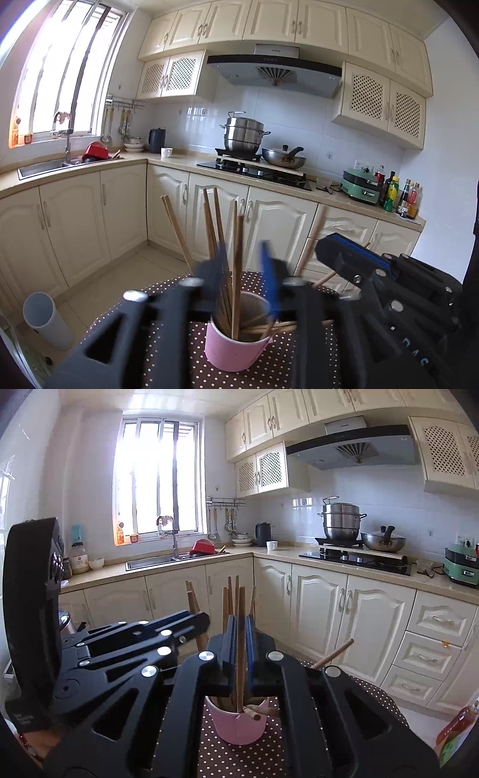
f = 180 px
the pink cup seen at x=237, y=353 camera range: 17.5 cm.
depth to the surface at x=288, y=234: 110.6 cm.
distance camera to the surface at x=141, y=261: 143.3 cm.
Euclidean the surface at x=252, y=264–the pink cup seen at x=237, y=353: 109.8 cm.
Euclidean the surface at x=266, y=341–the surface at x=246, y=199: 97.7 cm.
